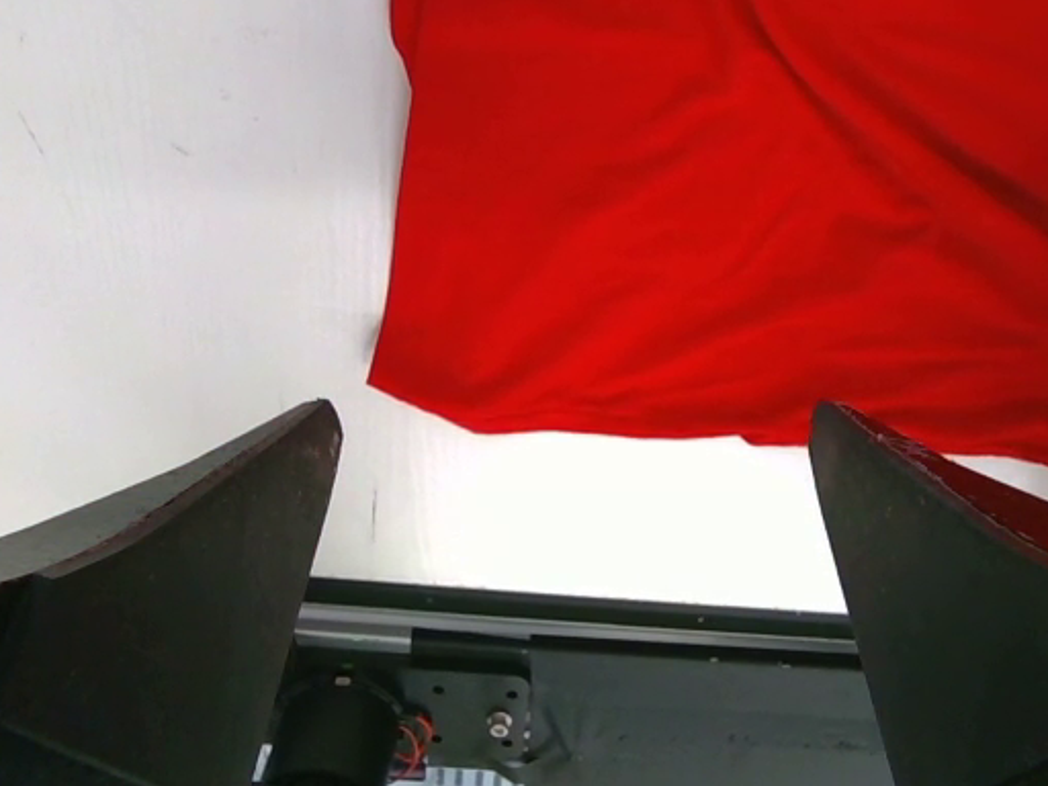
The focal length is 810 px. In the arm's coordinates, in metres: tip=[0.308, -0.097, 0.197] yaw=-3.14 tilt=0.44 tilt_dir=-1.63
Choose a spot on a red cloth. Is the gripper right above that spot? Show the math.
Red cloth: pixel (805, 111)
Where the gripper would land: (564, 166)
Offset right in the picture ~ 0.092 m
Offset up in the picture ~ 0.021 m
Picture right, in the arm's axes = (cos(yaw), sin(yaw)) = (cos(-3.14), sin(-3.14)) = (-1.000, -0.002)
Picture up, in the arm's axes = (-sin(yaw), cos(yaw)) = (0.002, -1.000)
Move = offset right * picture right + offset up * picture up = 0.092 * (-1.000, -0.002) + 0.021 * (0.002, -1.000) = (-0.092, -0.021) m
Goal = tip + move = (0.308, -0.097) + (-0.092, -0.021) = (0.216, -0.118) m
Distance to move = sqrt((-0.092)**2 + (-0.021)**2) = 0.094 m
Lined up (within 0.02 m)? 0.094 >= 0.02, so no
